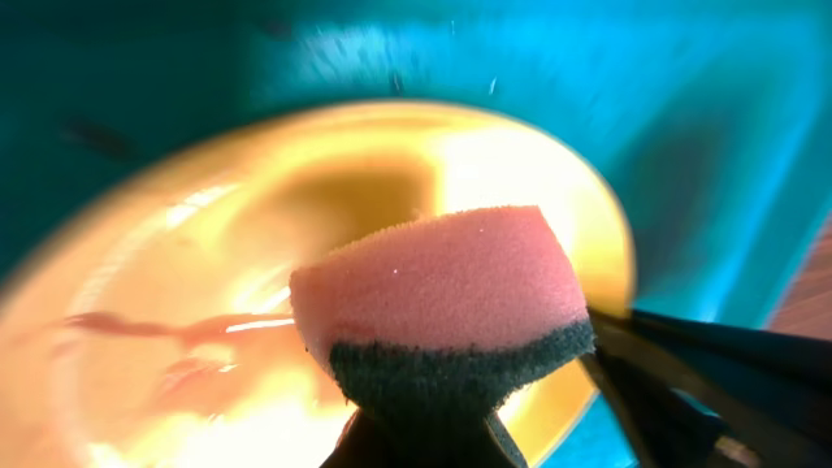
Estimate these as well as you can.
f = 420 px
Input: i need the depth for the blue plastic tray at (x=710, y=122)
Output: about 14.8 centimeters
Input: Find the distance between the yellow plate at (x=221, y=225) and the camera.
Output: about 10.5 centimeters
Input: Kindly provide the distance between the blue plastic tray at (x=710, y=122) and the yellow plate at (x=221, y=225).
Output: about 16.3 centimeters
